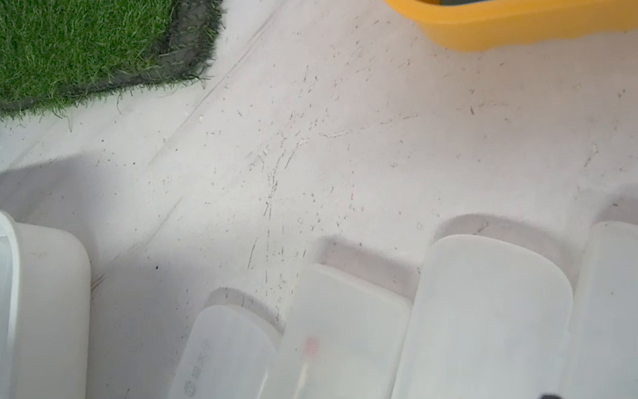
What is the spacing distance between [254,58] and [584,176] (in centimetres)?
23.9

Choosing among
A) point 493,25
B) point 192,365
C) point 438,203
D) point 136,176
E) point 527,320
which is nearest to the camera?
point 493,25

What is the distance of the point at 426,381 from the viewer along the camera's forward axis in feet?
0.770

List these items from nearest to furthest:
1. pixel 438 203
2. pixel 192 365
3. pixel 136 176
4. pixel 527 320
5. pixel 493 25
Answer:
1. pixel 493 25
2. pixel 527 320
3. pixel 438 203
4. pixel 192 365
5. pixel 136 176

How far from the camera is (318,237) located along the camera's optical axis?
277 mm

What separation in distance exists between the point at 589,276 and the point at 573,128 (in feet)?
0.242

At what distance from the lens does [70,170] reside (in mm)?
406

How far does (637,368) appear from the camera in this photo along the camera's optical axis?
186 millimetres

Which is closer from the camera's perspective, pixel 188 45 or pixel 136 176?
pixel 188 45

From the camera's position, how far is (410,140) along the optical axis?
0.256 meters

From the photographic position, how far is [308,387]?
26.7 centimetres

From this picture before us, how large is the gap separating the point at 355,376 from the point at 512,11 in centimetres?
20.4

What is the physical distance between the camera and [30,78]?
42.2cm

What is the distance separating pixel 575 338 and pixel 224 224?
0.765 feet

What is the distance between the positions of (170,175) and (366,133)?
17.5 centimetres

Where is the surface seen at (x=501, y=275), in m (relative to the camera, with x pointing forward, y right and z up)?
(0.223, 0.101, -0.039)

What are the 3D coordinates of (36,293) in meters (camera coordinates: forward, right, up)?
(0.321, -0.216, -0.066)

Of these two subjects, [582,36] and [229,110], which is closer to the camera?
[582,36]

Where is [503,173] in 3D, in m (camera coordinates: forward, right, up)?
(0.229, 0.105, 0.014)

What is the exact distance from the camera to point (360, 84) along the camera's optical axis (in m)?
0.277

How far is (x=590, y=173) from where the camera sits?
0.210 meters

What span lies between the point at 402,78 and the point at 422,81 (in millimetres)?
14

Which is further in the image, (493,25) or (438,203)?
(438,203)
